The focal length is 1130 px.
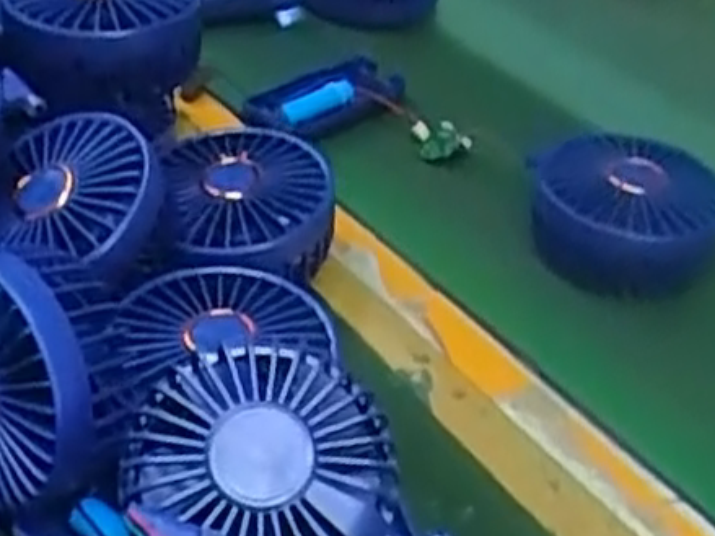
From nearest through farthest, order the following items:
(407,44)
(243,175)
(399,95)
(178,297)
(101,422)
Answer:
(101,422)
(178,297)
(243,175)
(399,95)
(407,44)

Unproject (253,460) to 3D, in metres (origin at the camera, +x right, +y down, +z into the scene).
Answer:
(-0.031, 0.057, 0.332)

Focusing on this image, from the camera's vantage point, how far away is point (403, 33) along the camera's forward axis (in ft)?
2.467

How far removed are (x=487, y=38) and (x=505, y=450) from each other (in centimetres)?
42.4

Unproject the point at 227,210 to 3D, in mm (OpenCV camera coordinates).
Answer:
(-56, -24, 479)

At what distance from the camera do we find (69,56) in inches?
18.97

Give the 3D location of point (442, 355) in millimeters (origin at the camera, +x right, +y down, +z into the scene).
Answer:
(35, 36, 467)

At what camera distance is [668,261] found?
502mm

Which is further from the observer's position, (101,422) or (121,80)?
(121,80)

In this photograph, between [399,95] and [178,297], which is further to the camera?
[399,95]

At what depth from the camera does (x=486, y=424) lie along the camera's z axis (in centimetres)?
44.2

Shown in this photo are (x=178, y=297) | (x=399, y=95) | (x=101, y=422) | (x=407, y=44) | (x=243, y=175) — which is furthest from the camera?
(x=407, y=44)

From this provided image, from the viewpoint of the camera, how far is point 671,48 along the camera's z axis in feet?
2.620

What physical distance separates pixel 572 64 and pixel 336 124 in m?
0.255

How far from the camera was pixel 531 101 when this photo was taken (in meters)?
0.817

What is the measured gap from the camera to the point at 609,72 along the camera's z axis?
2.652 ft

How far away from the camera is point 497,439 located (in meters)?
0.437

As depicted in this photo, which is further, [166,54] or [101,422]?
[166,54]

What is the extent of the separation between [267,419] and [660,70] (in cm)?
55.2

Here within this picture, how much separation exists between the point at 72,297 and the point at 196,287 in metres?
0.052

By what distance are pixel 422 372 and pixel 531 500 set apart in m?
0.074

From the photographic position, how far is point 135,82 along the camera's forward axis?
19.63 inches

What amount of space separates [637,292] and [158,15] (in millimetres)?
246
